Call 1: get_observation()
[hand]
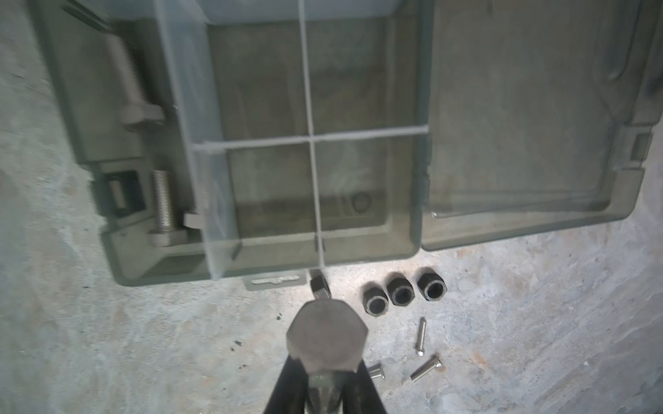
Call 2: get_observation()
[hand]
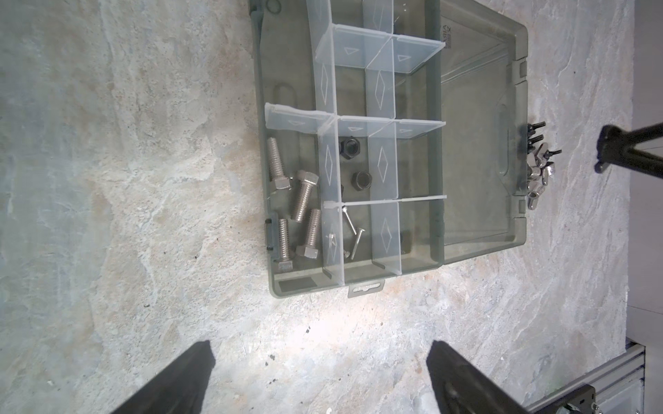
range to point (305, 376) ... 26.8 cm
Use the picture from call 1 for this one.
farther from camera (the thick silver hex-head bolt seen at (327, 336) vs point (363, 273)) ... point (363, 273)
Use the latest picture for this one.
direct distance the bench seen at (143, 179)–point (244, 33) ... 16.2 cm
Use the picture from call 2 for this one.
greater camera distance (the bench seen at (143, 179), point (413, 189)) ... point (413, 189)
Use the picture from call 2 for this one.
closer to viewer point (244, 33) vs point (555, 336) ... point (244, 33)
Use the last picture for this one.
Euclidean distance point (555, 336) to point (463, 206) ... 32.7 cm
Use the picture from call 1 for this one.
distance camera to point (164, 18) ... 10.7 cm
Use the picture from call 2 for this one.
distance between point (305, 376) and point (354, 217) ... 18.1 cm
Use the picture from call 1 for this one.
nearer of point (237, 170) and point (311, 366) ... point (311, 366)
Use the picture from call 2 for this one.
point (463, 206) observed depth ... 33.5 cm
